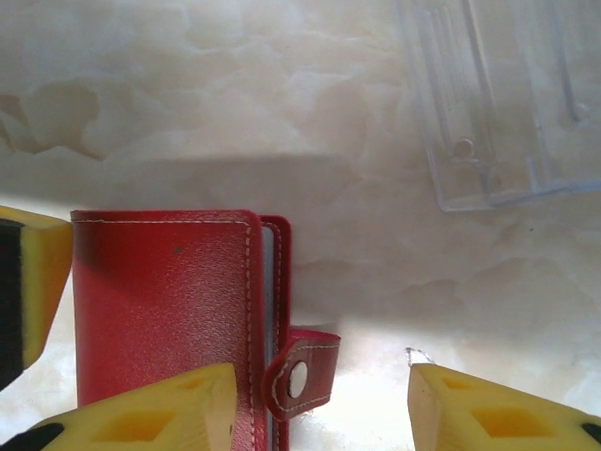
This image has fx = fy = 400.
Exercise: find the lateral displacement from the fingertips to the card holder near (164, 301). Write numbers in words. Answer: Forty-five millimetres left.
